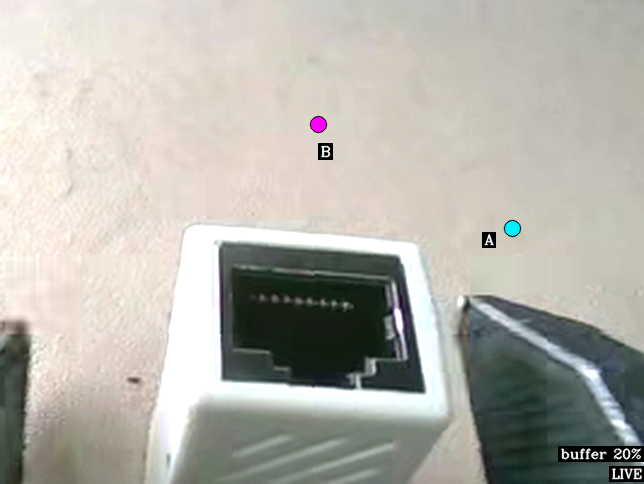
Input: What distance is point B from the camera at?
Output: 13.2 centimetres.
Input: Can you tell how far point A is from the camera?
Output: 12.5 centimetres.
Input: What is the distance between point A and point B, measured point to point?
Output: 2.9 centimetres.
